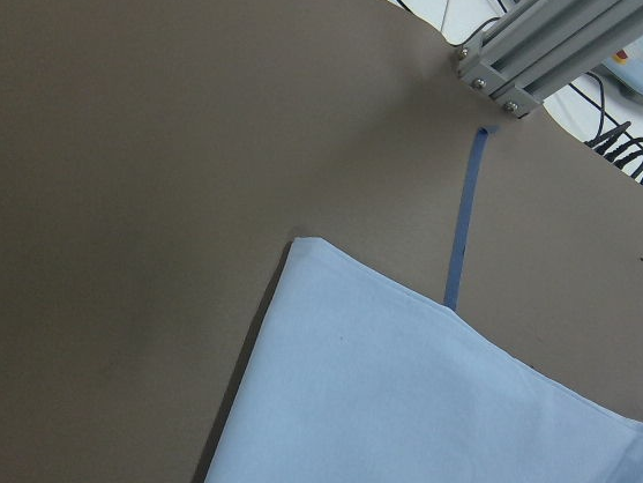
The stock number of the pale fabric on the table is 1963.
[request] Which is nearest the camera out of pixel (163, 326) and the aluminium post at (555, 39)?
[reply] pixel (163, 326)
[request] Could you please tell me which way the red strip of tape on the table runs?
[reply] The strip on the table is actually blue, not red, and it runs from near the metal frame down towards the cloth.
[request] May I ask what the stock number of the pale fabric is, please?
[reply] It is 1963.
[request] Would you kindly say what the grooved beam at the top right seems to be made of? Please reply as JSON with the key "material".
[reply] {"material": "metal, probably aluminium"}
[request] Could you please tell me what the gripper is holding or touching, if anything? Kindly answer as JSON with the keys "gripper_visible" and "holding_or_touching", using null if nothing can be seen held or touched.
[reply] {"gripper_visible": false, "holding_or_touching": null}
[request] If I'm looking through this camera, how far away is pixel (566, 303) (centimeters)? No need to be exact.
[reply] 39
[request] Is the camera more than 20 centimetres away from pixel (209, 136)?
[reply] yes
